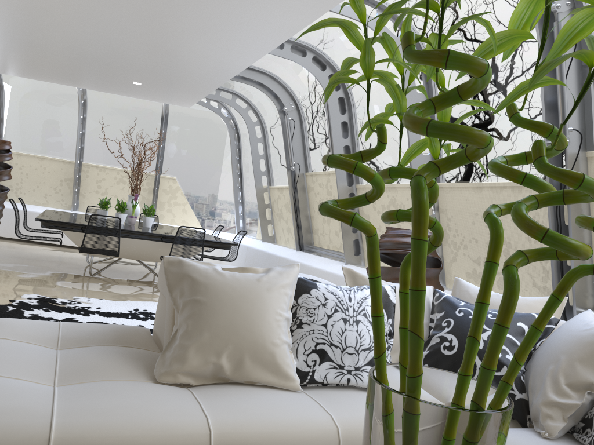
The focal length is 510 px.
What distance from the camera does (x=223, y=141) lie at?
34.7 feet

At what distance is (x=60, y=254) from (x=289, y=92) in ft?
16.2

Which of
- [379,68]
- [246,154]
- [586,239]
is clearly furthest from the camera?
[246,154]

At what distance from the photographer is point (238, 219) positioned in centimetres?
1093

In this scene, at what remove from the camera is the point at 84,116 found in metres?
10.1

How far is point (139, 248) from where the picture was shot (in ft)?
22.6

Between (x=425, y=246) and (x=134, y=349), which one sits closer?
(x=425, y=246)

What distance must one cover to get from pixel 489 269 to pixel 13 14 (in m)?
6.18

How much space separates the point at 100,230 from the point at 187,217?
5.00 metres

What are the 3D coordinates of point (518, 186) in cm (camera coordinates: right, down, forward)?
(176, -29, 410)

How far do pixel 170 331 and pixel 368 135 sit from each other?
1660mm

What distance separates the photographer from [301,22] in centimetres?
452

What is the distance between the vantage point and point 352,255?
6500mm

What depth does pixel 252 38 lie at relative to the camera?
16.8 ft

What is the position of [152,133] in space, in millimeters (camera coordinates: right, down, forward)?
(-2905, -1794, 10366)

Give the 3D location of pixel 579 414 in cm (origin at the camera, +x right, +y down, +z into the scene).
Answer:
(105, 71, 192)

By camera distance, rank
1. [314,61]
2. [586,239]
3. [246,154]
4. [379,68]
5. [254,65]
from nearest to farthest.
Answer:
[586,239], [379,68], [314,61], [254,65], [246,154]

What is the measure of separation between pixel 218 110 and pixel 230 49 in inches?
173

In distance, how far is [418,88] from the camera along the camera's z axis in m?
1.01

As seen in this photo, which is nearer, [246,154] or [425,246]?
[425,246]

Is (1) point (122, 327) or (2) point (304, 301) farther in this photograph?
(1) point (122, 327)

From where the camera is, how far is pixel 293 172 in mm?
7721

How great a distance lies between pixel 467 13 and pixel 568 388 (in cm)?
328
